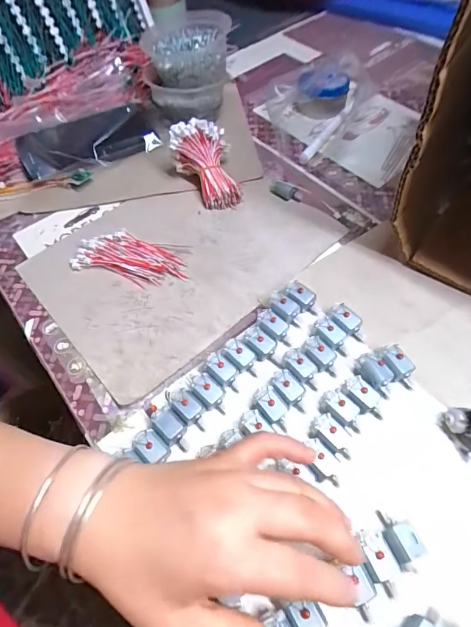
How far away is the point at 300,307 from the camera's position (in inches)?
13.44

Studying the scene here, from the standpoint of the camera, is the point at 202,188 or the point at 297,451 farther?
the point at 202,188

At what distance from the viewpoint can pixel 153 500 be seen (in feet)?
0.66

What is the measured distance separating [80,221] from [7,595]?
349mm

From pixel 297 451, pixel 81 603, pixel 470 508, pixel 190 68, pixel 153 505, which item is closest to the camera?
pixel 153 505

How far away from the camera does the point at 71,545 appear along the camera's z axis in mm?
194

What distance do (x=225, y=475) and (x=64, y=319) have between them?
0.772 ft

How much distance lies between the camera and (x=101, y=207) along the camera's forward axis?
44.5 centimetres

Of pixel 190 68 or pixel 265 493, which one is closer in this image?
pixel 265 493

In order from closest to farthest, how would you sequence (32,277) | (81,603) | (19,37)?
(81,603), (32,277), (19,37)

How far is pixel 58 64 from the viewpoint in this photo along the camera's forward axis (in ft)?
1.72

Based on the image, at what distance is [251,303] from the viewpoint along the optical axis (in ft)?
1.19

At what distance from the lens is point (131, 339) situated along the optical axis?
0.35 meters

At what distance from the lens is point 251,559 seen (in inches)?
7.04

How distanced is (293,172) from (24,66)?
0.39 m

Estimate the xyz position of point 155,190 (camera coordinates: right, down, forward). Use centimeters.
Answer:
(-9.4, -14.5, 45.7)

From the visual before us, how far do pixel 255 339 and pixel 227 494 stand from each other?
148 mm

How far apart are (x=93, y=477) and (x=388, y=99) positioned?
54.5cm

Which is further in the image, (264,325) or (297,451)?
(264,325)

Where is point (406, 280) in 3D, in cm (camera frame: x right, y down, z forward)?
(15.8, -3.1, 36.0)

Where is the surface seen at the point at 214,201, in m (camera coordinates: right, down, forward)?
(-0.023, -0.123, 0.427)

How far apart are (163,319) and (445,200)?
321mm

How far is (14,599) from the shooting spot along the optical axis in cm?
29.5
